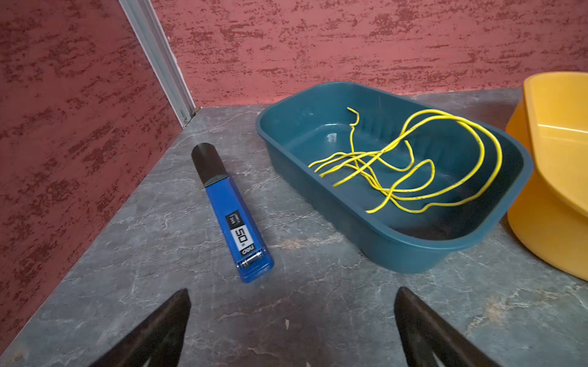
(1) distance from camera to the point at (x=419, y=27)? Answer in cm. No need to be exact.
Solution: 34 centimeters
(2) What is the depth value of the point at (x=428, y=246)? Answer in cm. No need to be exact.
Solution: 12 centimeters
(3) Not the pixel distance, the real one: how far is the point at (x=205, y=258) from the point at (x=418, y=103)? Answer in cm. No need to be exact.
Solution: 28 centimeters
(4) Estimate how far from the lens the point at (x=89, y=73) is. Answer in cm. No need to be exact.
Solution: 30 centimeters
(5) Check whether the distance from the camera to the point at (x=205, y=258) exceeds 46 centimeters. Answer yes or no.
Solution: no
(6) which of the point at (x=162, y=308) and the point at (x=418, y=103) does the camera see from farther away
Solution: the point at (x=418, y=103)
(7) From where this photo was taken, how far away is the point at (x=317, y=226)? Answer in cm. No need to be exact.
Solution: 22 centimeters
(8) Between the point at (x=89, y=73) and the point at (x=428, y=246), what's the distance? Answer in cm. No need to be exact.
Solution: 45 centimeters
